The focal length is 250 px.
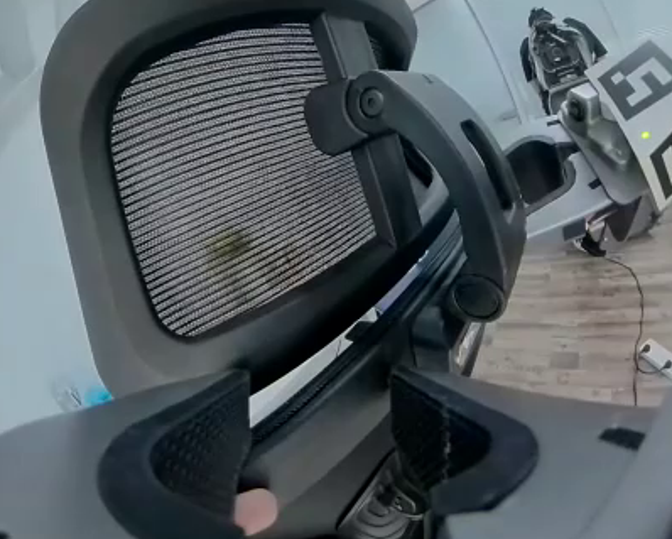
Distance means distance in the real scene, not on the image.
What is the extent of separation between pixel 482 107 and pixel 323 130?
2.629 meters

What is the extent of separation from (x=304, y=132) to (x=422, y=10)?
2.841 m

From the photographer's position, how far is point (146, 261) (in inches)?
3.31

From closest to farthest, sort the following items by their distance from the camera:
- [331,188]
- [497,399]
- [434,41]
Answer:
[497,399] → [331,188] → [434,41]

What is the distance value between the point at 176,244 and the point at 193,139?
44 mm

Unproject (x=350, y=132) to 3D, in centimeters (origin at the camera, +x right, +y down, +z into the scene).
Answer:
(0.7, -5.9, 10.1)

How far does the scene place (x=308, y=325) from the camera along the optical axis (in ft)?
0.350

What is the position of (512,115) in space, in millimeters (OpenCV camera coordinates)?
(1589, -1294, 1770)

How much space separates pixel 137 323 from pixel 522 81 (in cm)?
273.1

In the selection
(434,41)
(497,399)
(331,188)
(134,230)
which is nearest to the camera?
(497,399)

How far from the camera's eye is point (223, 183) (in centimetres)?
9.3

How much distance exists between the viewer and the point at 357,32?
0.098 metres

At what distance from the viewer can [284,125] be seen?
99 millimetres

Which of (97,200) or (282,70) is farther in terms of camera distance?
(282,70)

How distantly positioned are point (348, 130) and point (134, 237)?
0.326ft

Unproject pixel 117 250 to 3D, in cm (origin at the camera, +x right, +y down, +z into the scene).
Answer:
(-8.1, -0.5, 7.6)

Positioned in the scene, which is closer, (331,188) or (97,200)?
(97,200)

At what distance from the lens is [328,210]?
0.366 ft

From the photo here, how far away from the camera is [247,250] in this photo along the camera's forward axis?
0.327ft

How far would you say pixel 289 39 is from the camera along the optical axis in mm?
90

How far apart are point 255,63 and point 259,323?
114 millimetres

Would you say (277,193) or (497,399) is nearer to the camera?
(497,399)

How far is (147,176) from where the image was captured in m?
0.080
